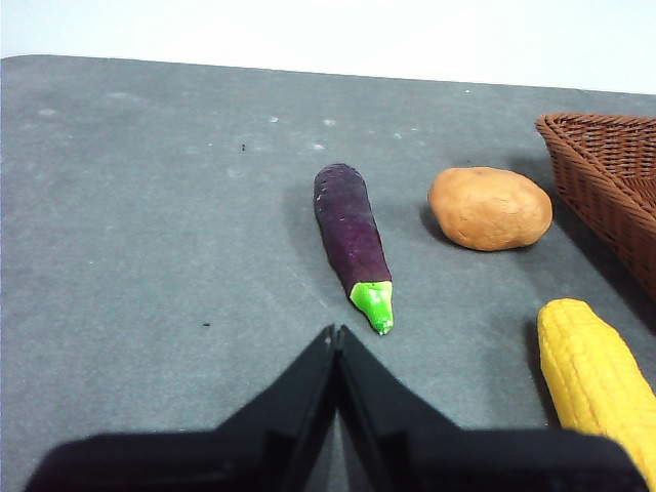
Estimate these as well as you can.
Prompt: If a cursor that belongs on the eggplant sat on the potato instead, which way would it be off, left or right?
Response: right

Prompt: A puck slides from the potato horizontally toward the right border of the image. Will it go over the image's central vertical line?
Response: no

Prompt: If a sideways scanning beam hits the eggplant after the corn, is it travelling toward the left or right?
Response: left

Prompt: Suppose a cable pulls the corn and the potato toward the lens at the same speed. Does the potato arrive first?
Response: no

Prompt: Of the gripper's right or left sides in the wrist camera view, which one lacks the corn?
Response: left

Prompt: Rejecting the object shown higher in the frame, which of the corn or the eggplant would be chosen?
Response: the corn

